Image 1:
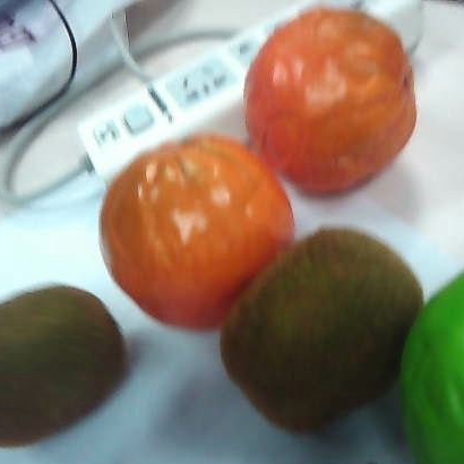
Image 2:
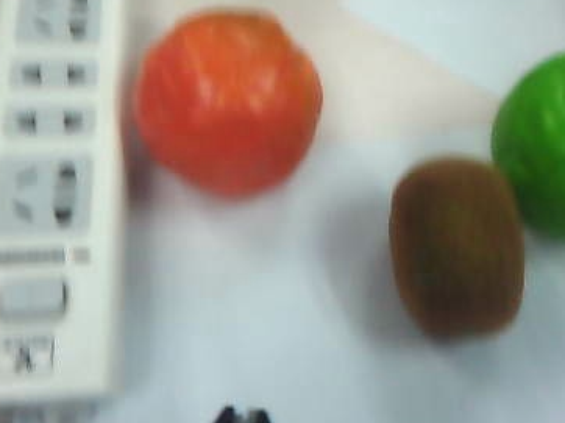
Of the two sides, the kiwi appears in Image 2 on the right.
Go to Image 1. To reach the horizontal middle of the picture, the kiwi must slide left.
